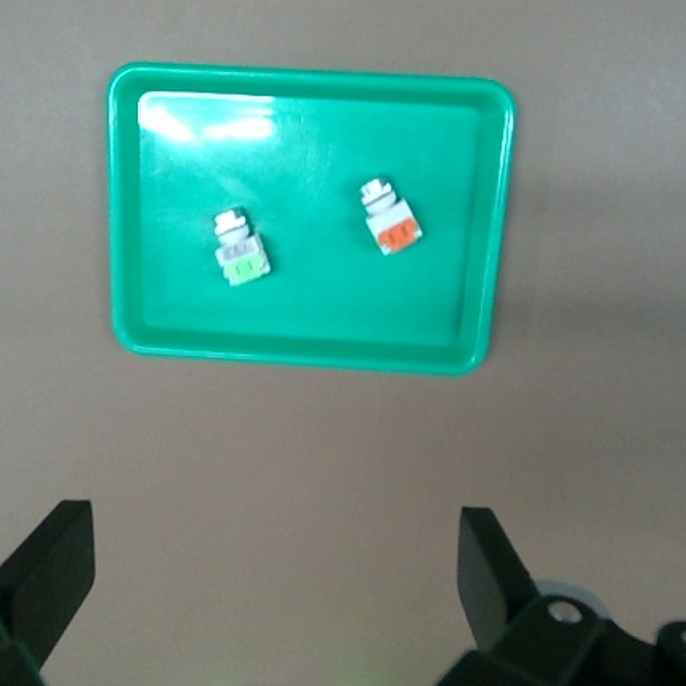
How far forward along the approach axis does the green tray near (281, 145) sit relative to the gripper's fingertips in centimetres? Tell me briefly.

Approximately 39.1 cm.

